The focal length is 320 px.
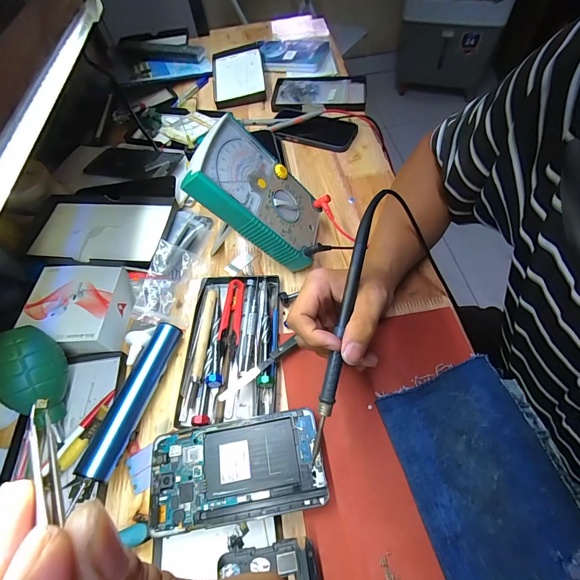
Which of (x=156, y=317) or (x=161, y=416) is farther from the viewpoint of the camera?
(x=156, y=317)

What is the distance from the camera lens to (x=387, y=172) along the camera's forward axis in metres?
0.50

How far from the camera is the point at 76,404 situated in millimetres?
347

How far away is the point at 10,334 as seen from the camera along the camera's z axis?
0.30 m

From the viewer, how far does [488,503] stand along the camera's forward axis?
10.36 inches

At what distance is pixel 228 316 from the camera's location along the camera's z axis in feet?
1.21

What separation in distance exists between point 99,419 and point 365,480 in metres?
0.26

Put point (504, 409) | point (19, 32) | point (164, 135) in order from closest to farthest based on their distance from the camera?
point (19, 32)
point (504, 409)
point (164, 135)

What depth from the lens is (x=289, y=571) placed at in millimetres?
242

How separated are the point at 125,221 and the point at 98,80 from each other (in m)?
0.39

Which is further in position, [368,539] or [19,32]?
[368,539]

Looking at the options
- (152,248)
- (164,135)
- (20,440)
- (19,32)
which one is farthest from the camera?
(164,135)

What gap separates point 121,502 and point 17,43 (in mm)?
341

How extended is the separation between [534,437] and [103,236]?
0.51 meters

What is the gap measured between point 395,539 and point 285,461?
4.08 inches

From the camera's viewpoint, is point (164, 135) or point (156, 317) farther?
point (164, 135)

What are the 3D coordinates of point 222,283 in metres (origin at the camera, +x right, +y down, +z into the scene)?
(-0.085, -0.008, 0.410)

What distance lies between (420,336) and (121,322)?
34.5 centimetres

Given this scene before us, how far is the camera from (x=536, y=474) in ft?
0.89

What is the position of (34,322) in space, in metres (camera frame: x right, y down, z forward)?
(-0.280, 0.036, 0.354)

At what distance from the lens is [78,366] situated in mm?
366

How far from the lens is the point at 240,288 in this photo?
396 millimetres

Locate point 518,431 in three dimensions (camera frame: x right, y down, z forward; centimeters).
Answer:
(20.6, 12.7, 29.1)
